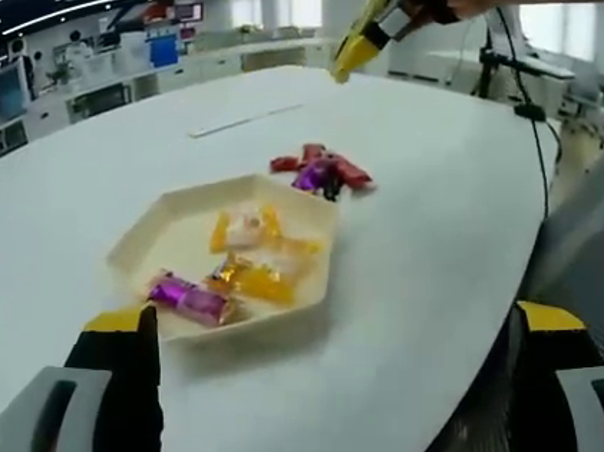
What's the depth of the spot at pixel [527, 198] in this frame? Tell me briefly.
The camera is 32.6 cm from the spot at pixel [527, 198].
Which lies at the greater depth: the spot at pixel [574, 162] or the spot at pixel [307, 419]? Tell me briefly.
The spot at pixel [574, 162] is the farther one.
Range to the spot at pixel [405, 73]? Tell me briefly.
Looks like 439.8 cm.
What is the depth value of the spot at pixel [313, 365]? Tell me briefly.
19.4 cm from the camera.
